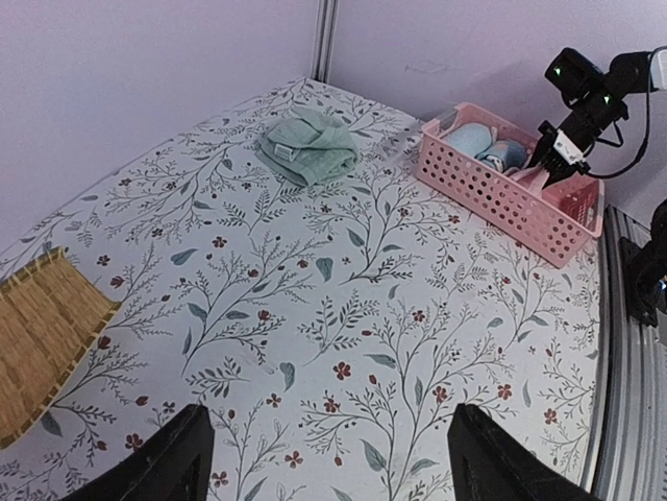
tcp to the green towel located at (309, 148) along the approach axis, how far
[centimeters] Reply in plain English.
Answer:
Roughly 41.8 centimetres.
How far does the basket located at (554, 219) sit from the gripper fingertips (centimeters)? Reply in plain English.
Answer:
Estimated at 44.4 centimetres.
Where does the green towel located at (309, 148) sit, left or right, with respect to the gripper? Reply in plain English.
Answer:
Left, that's it.
